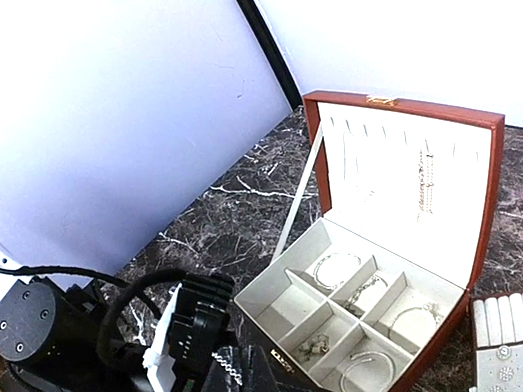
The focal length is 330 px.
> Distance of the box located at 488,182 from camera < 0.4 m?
Yes
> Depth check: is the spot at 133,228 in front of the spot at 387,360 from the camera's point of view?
No
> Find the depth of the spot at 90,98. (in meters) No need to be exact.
About 0.61 m
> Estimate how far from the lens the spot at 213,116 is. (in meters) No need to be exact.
About 0.80 m
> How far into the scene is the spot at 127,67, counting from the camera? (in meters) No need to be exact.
About 0.64 m
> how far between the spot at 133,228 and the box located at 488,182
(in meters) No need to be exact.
About 0.71 m
